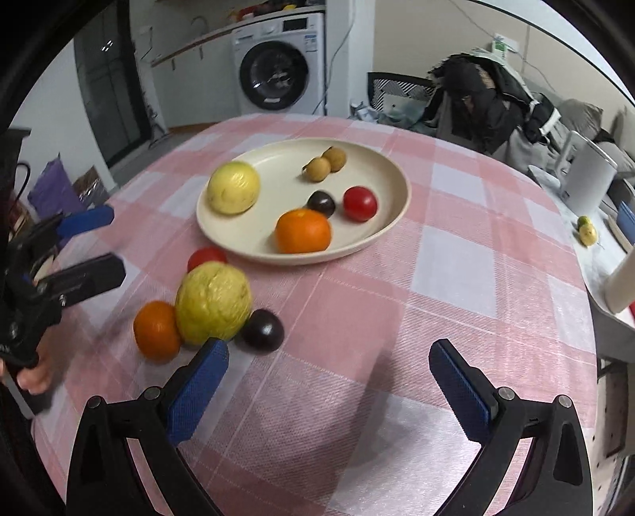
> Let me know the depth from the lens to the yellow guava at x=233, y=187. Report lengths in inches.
7.6 inches
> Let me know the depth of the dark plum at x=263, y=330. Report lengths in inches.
5.2 inches
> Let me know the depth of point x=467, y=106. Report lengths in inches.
29.1 inches
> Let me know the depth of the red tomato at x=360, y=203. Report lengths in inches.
7.7 inches
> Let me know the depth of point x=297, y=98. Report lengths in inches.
48.8 inches
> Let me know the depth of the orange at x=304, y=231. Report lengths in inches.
6.4 inches
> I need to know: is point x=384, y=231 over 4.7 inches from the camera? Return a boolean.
true
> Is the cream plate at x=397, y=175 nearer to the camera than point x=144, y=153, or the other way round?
the cream plate at x=397, y=175
